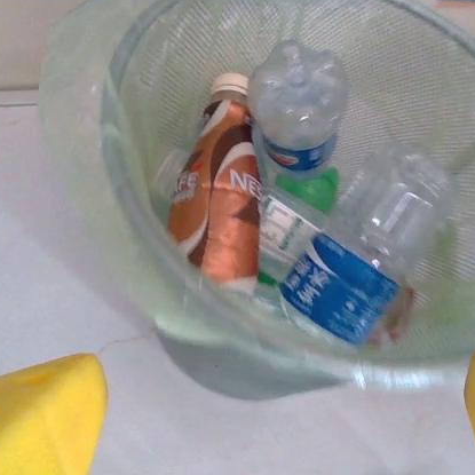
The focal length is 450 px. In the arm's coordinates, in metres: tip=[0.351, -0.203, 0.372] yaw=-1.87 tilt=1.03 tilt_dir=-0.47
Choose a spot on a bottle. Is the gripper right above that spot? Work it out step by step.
Bottle: at (341, 284)
Where the gripper would land: (171, 459)
Gap right in the image ≈ 0.072 m
Gap up in the image ≈ 0.081 m
Image right, in the arm's axes = (cos(yaw), sin(yaw)) = (cos(-1.87), sin(-1.87)) = (-0.295, -0.956)
Image up, in the arm's axes = (-sin(yaw), cos(yaw)) = (0.956, -0.295)
Move = gap right × image right + gap up × image up = 0.072 × (-0.295, -0.956) + 0.081 × (0.956, -0.295) = (0.056, -0.093) m
Goal = tip + move = (0.351, -0.203) + (0.056, -0.093) = (0.407, -0.296) m
Distance to move = √(0.056² + (-0.093)²) = 0.109 m
Lined up (within 0.02 m)? 0.109 ≥ 0.02, so no
